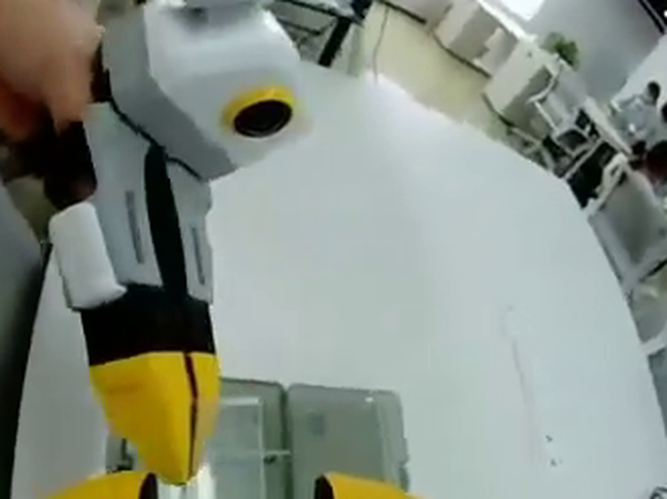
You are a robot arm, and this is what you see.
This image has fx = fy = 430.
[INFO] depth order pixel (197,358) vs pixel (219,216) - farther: Pixel (219,216)
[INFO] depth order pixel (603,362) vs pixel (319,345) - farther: Pixel (603,362)
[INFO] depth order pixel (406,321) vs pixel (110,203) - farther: Pixel (406,321)
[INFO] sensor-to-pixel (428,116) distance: 34 inches
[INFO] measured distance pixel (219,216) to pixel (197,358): 12 inches
